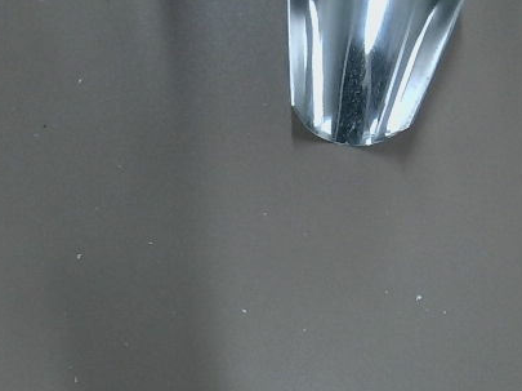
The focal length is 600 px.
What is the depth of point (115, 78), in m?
0.351
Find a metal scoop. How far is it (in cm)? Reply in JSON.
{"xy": [371, 10], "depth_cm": 31.9}
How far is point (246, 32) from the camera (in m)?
0.349
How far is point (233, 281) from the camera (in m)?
0.353
